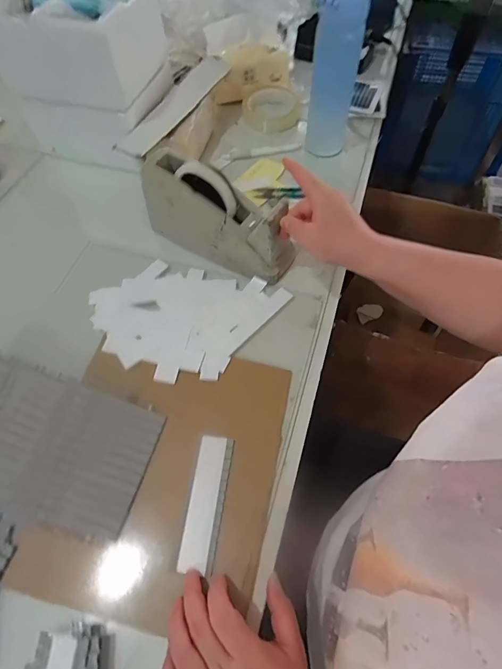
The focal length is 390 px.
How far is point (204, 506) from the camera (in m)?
0.380
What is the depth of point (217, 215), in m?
0.480
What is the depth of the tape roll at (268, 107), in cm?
72.2
